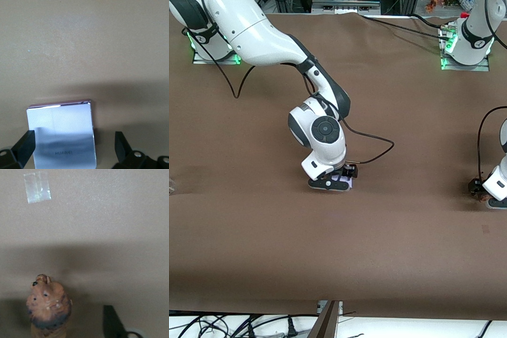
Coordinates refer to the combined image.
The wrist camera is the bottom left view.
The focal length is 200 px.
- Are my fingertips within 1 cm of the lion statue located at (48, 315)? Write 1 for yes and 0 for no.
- 0
